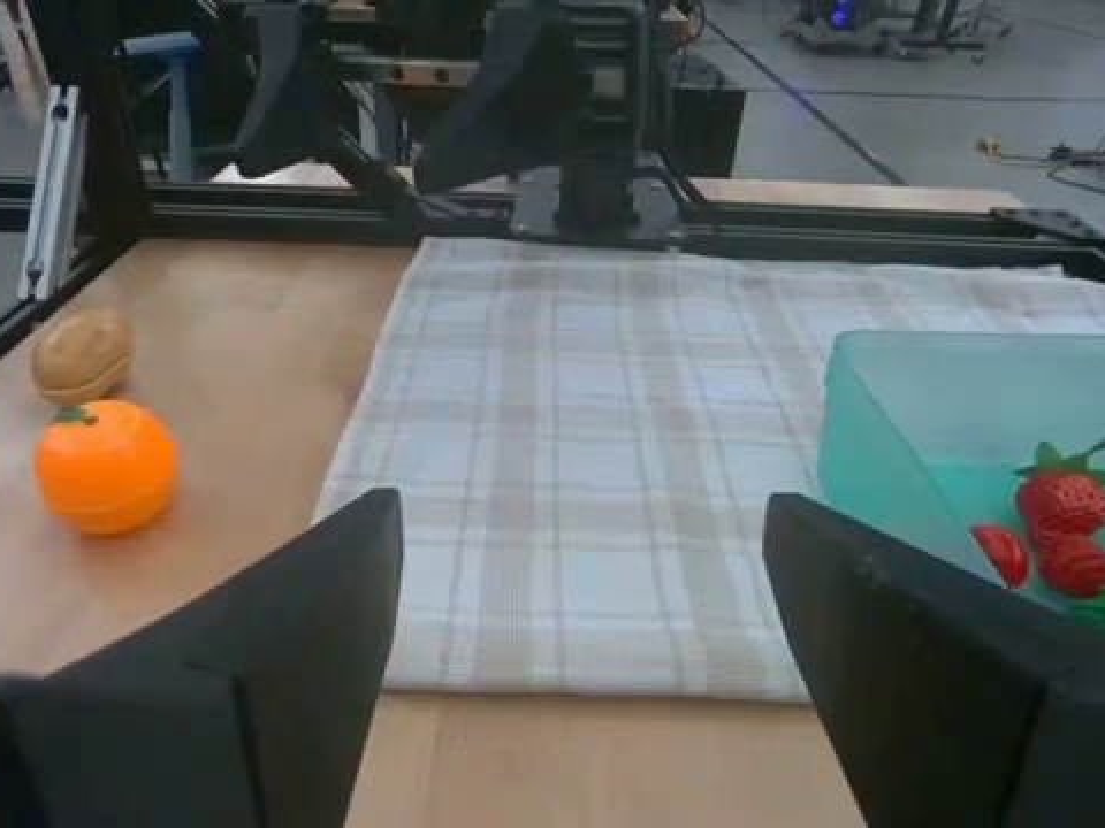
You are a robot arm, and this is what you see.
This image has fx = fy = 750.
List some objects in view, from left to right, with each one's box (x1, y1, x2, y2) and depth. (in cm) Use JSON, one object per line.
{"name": "light brown bread roll", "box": [32, 310, 134, 407], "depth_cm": 37.9}
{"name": "orange fruit", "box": [35, 400, 177, 536], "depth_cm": 29.5}

